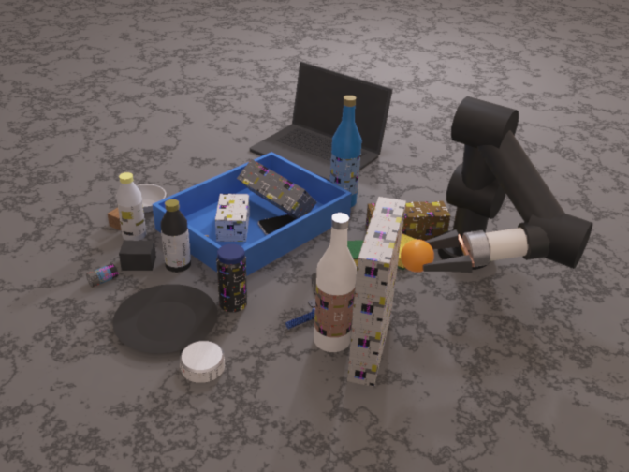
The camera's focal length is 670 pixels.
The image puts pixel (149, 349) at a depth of 1.33 metres.
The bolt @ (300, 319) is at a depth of 1.41 metres.
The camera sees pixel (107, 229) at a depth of 1.68 metres.
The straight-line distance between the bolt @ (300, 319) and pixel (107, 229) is 0.59 metres.
